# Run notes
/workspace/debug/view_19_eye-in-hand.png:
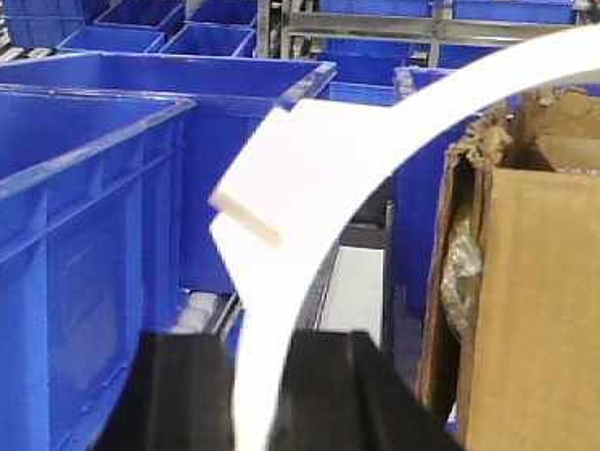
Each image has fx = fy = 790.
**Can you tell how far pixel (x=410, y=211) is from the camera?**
656 millimetres

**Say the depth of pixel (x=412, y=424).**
91 millimetres

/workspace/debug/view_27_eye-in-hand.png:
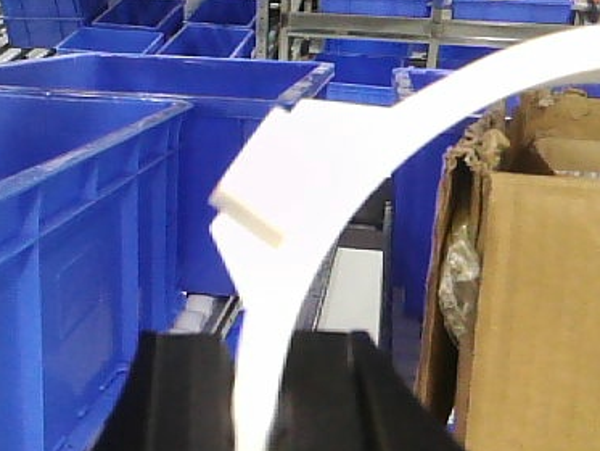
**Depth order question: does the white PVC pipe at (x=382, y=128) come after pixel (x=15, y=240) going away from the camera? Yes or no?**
no

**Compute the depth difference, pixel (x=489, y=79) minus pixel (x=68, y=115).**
-507 millimetres

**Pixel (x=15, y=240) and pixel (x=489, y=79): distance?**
284 millimetres

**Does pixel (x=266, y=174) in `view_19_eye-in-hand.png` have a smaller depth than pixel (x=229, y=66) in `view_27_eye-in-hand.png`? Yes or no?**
yes

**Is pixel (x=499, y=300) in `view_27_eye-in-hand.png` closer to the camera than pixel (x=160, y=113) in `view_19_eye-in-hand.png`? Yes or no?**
yes

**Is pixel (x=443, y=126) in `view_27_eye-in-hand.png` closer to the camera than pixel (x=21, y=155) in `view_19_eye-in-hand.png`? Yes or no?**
yes

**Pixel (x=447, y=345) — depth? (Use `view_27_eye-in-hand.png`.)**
344 millimetres

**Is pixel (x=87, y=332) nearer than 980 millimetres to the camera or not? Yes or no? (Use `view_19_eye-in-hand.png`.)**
yes

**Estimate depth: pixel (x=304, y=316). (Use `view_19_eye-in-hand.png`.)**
602 millimetres

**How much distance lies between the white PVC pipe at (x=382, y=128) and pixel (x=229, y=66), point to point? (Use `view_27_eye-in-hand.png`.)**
934 millimetres

